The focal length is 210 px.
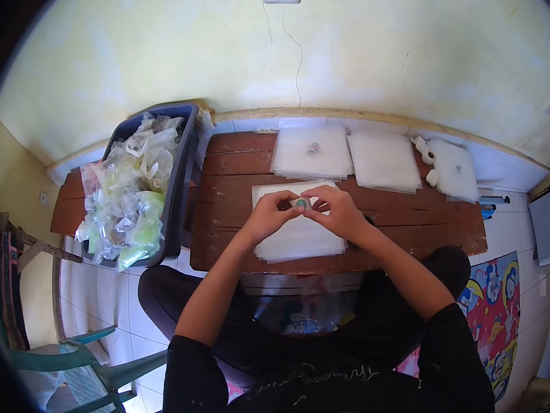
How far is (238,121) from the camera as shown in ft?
2.100

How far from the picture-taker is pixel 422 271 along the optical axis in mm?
284

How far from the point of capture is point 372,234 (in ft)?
1.111

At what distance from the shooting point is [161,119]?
0.583m

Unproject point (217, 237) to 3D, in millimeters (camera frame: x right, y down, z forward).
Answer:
(-155, 83, 548)

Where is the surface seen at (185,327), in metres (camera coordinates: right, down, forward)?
(-0.154, 0.195, 0.285)

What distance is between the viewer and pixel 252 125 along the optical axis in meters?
0.655

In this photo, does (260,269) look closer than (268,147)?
Yes

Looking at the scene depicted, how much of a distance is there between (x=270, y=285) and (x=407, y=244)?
50.6 cm

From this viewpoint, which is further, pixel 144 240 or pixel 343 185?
pixel 343 185

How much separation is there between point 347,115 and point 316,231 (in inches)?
15.24

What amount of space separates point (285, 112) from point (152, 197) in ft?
1.500

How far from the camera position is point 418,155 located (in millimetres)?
578

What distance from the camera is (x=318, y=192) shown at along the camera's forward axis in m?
0.391

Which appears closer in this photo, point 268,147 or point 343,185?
point 343,185

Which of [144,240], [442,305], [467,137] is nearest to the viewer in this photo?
[442,305]

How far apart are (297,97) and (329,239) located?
43.1 cm

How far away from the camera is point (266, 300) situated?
29.31 inches

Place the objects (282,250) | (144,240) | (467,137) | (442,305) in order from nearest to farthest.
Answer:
1. (442,305)
2. (144,240)
3. (282,250)
4. (467,137)

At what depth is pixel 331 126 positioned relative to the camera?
2.017 feet

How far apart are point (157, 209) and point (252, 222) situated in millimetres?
230

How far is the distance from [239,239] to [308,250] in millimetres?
216

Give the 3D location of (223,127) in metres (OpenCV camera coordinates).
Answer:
(-0.175, -0.261, 0.655)
